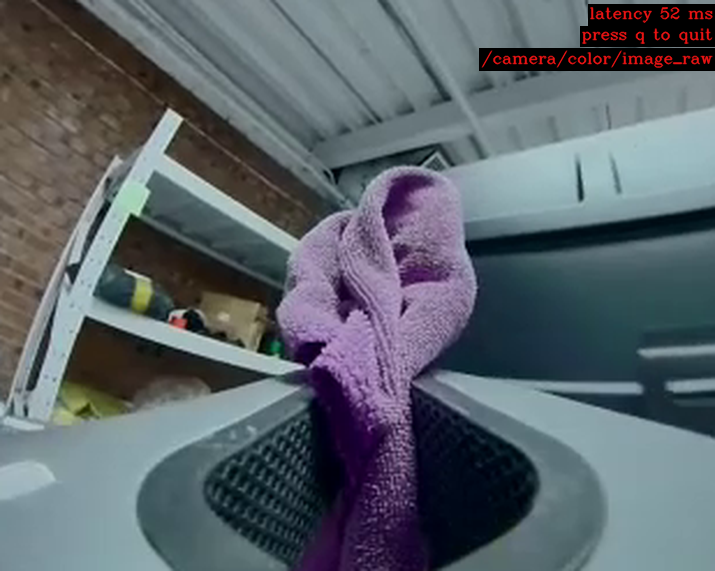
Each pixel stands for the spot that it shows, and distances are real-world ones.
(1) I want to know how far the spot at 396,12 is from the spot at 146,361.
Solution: 71.8 inches
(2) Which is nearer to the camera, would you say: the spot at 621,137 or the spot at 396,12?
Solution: the spot at 621,137
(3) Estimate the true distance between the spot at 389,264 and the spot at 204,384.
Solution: 53.2 inches
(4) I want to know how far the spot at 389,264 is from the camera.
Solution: 4.3 inches
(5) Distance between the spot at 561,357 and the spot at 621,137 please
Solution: 8.3 inches
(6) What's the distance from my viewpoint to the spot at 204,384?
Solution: 50.1 inches
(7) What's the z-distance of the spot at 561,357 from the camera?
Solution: 8.3 inches
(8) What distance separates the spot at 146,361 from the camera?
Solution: 56.3 inches
